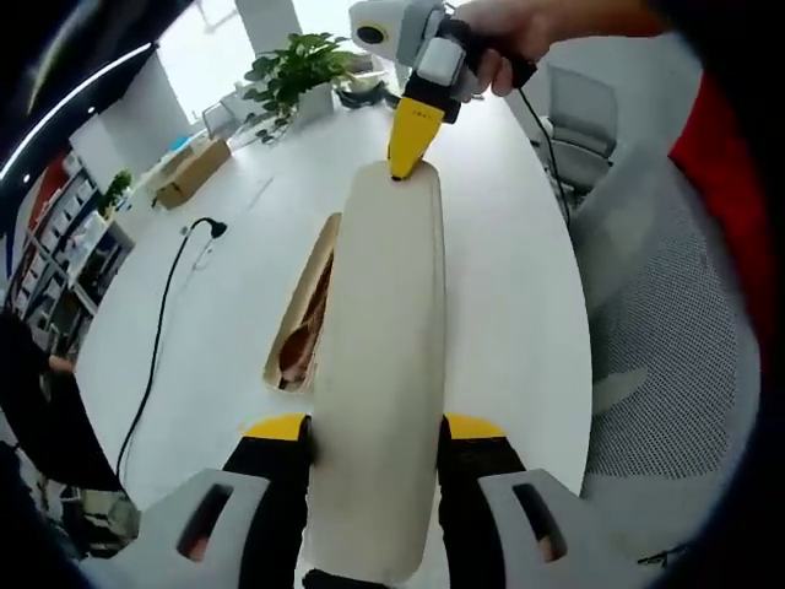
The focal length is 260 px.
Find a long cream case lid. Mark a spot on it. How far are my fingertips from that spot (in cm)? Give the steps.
Where the fingertips would meet: pixel (379, 396), depth: about 12.4 cm
Long cream case lid: pixel (379, 367), depth: about 9.9 cm
Forward = object depth - fingertip depth = 9.9 - 12.4 = -2.5 cm
Right of the fingertips: about 0.1 cm
Down from the fingertips: about -2.3 cm
Distance = sqrt(forward^2 + right^2 + down^2) = sqrt((-2.5)^2 + 0.1^2 + (-2.3)^2) = 3.4 cm
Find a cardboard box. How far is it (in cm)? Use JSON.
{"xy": [194, 172], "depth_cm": 62.4}
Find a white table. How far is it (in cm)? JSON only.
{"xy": [503, 318], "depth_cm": 24.0}
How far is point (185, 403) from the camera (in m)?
0.244
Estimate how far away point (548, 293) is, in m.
0.243
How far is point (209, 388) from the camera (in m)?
0.252
